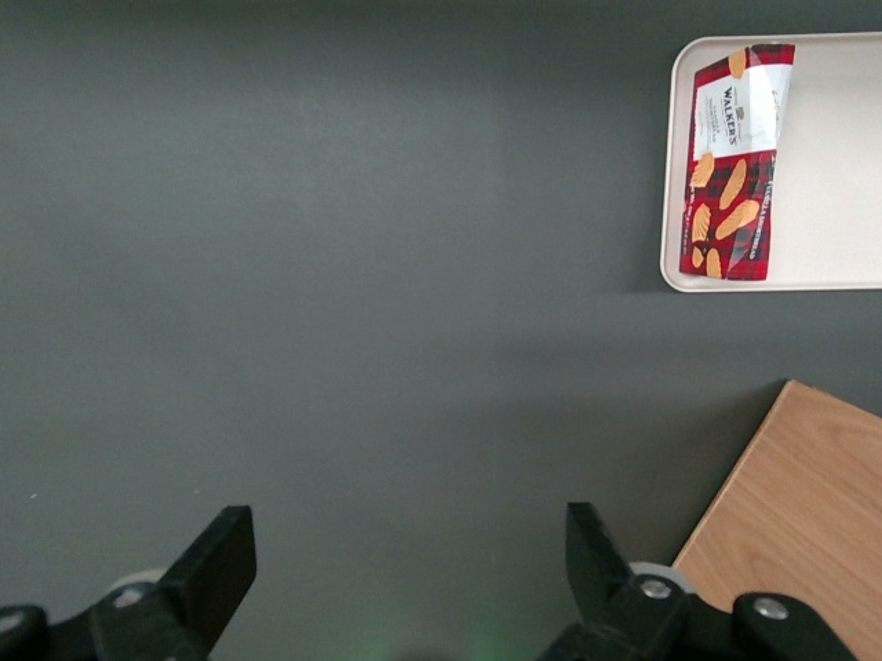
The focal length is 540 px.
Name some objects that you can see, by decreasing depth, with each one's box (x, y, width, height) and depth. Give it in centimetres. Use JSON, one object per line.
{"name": "white tray", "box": [660, 33, 222, 259], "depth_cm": 59.0}
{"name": "wooden board", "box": [674, 381, 208, 280], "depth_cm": 54.4}
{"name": "red snack packet", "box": [679, 44, 116, 236], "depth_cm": 48.8}

